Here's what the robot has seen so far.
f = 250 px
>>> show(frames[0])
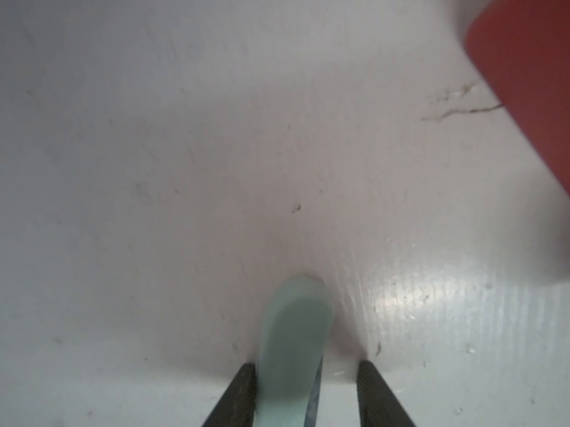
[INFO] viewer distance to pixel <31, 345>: 9.0 cm.
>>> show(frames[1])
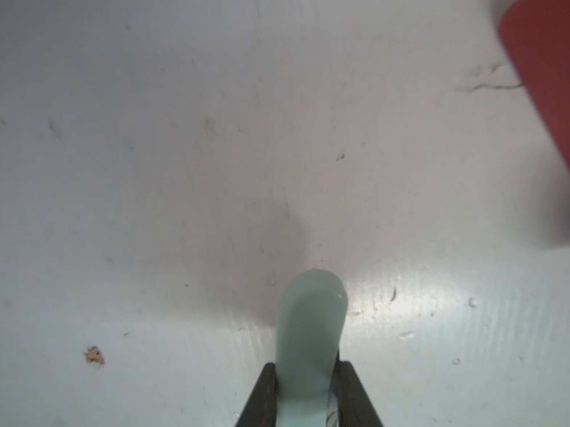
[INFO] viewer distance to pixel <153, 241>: 10.0 cm.
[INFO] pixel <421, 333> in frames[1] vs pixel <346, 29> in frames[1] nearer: Pixel <346, 29> in frames[1].
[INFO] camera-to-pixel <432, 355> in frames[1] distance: 10.7 cm.
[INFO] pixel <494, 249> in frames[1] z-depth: 9.3 cm.
